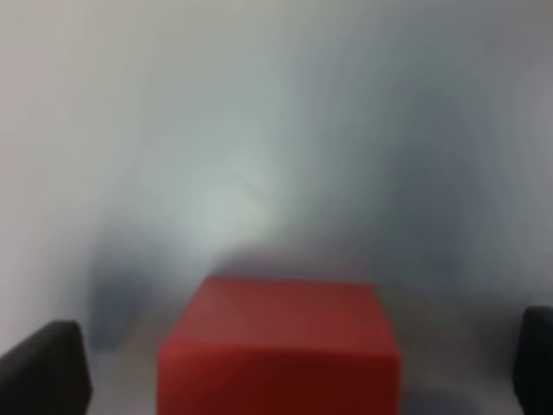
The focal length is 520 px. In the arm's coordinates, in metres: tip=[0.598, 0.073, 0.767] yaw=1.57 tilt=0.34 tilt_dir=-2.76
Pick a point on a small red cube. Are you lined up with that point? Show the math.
Small red cube: pixel (277, 351)
Where the gripper would land: (289, 339)
Gap right in the image ≈ -0.001 m
Gap up in the image ≈ 0.006 m, ignoring height (the point only appears below the landing spot because of the viewpoint)
Image right, in the arm's axes = (cos(yaw), sin(yaw)) = (cos(1.57), sin(1.57)) = (0.001, 1.000)
Image up, in the arm's axes = (-sin(yaw), cos(yaw)) = (-1.000, 0.001)
Move = gap right × image right + gap up × image up = -0.001 × (0.001, 1.000) + 0.006 × (-1.000, 0.001) = (-0.006, -0.001) m
Target = tip + move = (0.598, 0.073) + (-0.006, -0.001) = (0.592, 0.072) m
Length of the move = √((-0.006)² + (-0.001)²) = 0.006 m
Lined up (within 0.02 m)? 0.006 < 0.02, so yes
